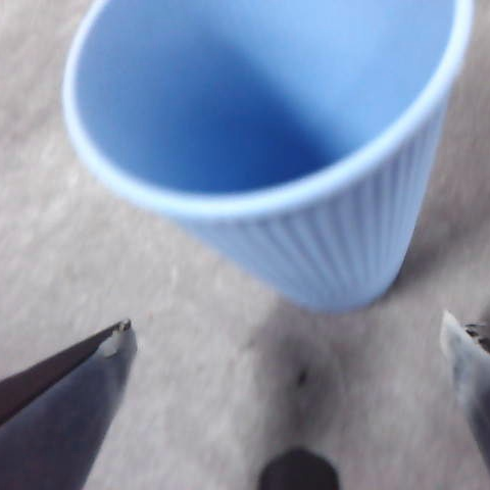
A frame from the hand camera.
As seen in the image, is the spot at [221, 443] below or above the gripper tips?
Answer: below
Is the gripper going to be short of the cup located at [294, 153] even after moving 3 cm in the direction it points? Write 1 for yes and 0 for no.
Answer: 1
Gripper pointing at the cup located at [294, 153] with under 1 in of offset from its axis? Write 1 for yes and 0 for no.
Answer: 0
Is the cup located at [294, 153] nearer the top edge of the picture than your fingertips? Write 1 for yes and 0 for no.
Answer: 1
